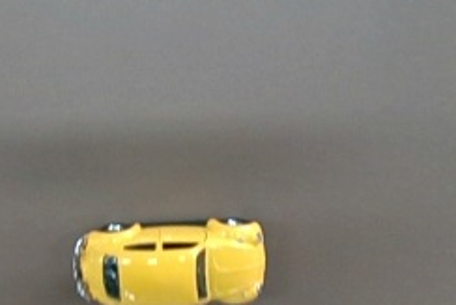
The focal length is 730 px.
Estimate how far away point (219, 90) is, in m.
0.405
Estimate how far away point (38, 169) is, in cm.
41.9
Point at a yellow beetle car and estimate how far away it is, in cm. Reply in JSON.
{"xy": [142, 264], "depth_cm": 39.5}
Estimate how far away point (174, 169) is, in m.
0.417
